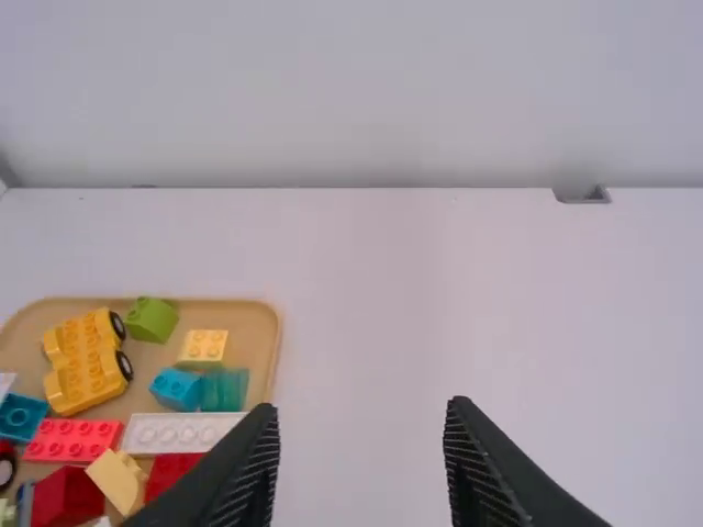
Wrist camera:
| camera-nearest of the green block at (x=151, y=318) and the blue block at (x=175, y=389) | the blue block |
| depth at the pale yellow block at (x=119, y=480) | 0.288 meters |
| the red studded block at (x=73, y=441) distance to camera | 0.325 meters |
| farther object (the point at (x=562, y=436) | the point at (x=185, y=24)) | the point at (x=185, y=24) |
